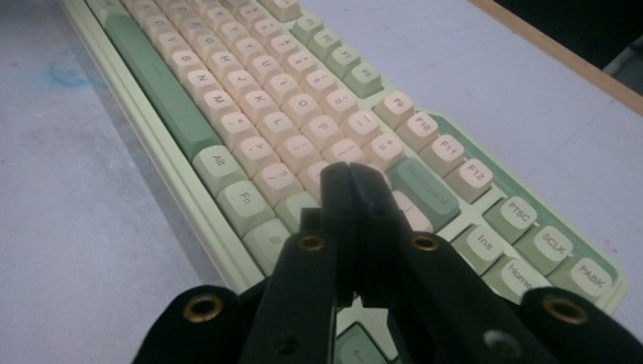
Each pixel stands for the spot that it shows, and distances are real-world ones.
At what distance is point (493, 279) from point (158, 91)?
0.603ft

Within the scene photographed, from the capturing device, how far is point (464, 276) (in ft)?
0.205

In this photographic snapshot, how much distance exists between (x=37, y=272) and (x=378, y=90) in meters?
0.190

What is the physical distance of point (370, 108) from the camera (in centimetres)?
19.3

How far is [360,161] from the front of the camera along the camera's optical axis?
0.166m

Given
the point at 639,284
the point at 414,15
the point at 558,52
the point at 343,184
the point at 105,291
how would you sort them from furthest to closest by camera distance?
the point at 558,52 > the point at 414,15 > the point at 639,284 > the point at 105,291 > the point at 343,184

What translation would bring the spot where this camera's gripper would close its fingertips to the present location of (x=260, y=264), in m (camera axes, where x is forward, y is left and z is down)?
(0.022, 0.033, 0.027)

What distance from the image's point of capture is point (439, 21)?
341 millimetres

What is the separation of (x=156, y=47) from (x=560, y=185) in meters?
0.282

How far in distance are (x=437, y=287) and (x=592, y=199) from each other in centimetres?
24.1

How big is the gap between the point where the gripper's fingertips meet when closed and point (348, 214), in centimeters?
3.2

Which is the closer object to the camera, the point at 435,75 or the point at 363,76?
the point at 363,76

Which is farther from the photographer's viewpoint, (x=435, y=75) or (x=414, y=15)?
(x=414, y=15)

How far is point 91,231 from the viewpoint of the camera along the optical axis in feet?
0.490

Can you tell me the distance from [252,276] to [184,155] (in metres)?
0.071

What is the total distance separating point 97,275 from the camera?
13.9 centimetres

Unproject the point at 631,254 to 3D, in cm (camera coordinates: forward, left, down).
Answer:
(20.8, -19.7, 4.6)

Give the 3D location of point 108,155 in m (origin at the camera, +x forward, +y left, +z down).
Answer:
(0.173, 0.112, -0.014)

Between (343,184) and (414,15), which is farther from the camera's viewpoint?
(414,15)

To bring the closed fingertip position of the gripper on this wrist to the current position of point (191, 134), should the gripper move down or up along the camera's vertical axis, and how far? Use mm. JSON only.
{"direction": "up", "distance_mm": 29}

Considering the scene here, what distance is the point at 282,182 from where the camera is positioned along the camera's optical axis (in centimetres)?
14.9

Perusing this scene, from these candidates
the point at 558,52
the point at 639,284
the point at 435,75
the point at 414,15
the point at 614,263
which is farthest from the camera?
the point at 558,52

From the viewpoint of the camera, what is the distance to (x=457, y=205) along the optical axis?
15.6cm

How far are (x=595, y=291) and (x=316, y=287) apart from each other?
5.67 inches

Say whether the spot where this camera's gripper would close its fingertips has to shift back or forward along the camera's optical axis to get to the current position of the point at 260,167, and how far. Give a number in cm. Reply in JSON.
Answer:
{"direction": "forward", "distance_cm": 4.2}

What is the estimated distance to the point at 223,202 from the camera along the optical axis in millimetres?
144

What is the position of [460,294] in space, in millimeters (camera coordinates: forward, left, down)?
(58, -25, 20)
